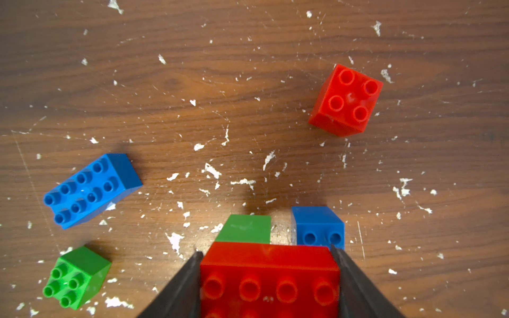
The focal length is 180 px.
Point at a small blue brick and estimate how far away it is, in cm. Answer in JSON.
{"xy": [317, 225], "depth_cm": 11.8}
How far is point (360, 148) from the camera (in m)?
0.150
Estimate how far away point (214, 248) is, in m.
0.089
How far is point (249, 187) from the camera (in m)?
0.156
